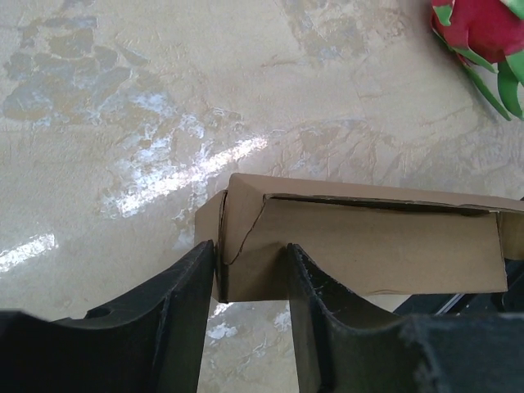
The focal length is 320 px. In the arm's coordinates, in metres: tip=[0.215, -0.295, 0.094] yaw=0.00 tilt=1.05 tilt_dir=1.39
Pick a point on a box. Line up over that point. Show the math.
Box: pixel (381, 239)
Where the gripper would land: (249, 251)
Gap right in the picture ~ 0.073 m
Gap up in the picture ~ 0.007 m
Picture right, in the arm's axes = (cos(yaw), sin(yaw)) = (cos(0.00), sin(0.00)) = (1.000, 0.000)
Picture up, in the arm's axes = (-sin(yaw), cos(yaw)) = (0.000, 1.000)
Move = gap right * picture right + gap up * picture up = 0.073 * (1.000, 0.000) + 0.007 * (0.000, 1.000) = (0.073, 0.007) m
Goal = tip + move = (0.215, -0.295) + (0.073, 0.007) = (0.288, -0.288) m
Distance to move = sqrt(0.073**2 + 0.007**2) = 0.073 m
Already lined up (within 0.02 m)? 0.073 >= 0.02, so no
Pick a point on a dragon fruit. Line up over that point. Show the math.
Dragon fruit: pixel (483, 30)
Where the gripper would land: (249, 251)
Gap right in the picture ~ 0.226 m
Gap up in the picture ~ 0.199 m
Picture right, in the arm's axes = (cos(yaw), sin(yaw)) = (cos(0.00), sin(0.00)) = (1.000, 0.000)
Picture up, in the arm's axes = (-sin(yaw), cos(yaw)) = (0.000, 1.000)
Move = gap right * picture right + gap up * picture up = 0.226 * (1.000, 0.000) + 0.199 * (0.000, 1.000) = (0.226, 0.199) m
Goal = tip + move = (0.215, -0.295) + (0.226, 0.199) = (0.441, -0.096) m
Distance to move = sqrt(0.226**2 + 0.199**2) = 0.301 m
Already lined up (within 0.02 m)? 0.301 >= 0.02, so no
